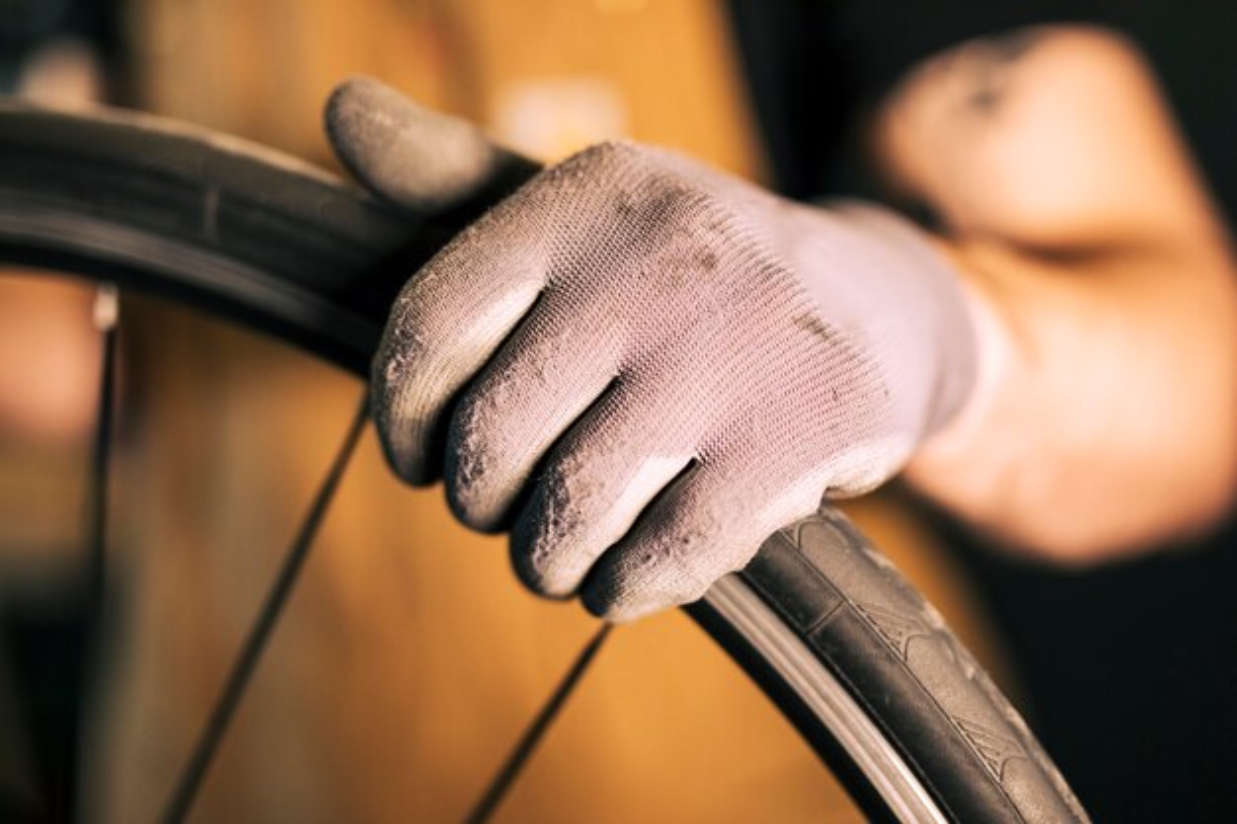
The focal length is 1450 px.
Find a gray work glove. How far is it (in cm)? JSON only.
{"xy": [643, 352], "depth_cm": 35.1}
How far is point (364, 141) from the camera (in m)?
0.380
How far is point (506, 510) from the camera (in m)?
0.369
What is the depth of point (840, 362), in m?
0.360
